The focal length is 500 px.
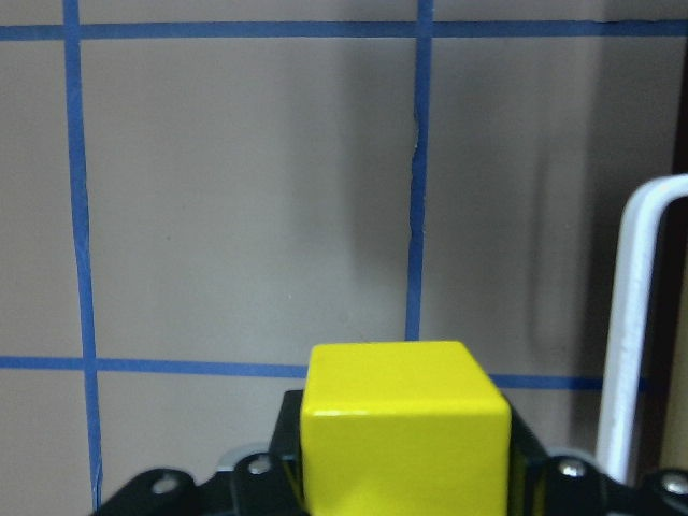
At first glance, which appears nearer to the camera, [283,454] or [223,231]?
[283,454]

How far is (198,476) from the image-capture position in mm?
395

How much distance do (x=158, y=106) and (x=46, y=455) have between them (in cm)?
28.9

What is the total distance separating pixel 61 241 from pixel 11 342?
9.2 centimetres

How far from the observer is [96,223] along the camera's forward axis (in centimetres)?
36.6

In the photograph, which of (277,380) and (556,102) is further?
(277,380)

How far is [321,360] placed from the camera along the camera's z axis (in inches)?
5.72

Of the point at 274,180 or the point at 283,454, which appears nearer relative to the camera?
the point at 283,454

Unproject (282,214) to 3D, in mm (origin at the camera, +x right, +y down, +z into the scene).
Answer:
(-51, -30, 359)

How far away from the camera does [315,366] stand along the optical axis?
0.142 m

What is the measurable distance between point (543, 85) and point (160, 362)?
33.9cm

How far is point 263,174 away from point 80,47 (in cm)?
15.3

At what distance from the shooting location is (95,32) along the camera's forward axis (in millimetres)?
345

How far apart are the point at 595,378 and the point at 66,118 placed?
0.424m

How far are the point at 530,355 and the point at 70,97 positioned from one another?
0.377 metres

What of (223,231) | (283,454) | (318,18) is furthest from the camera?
(223,231)

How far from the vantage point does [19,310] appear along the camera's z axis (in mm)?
380

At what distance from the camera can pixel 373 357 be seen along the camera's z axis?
147 millimetres

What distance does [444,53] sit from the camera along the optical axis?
1.103 feet

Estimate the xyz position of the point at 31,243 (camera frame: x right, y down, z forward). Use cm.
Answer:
(-23.8, -1.0, 37.1)

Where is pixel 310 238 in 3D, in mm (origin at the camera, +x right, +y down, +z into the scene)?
(-31, -13, 361)

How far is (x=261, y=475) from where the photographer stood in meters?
0.103

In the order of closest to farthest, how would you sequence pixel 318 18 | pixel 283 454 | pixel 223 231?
pixel 283 454 < pixel 318 18 < pixel 223 231
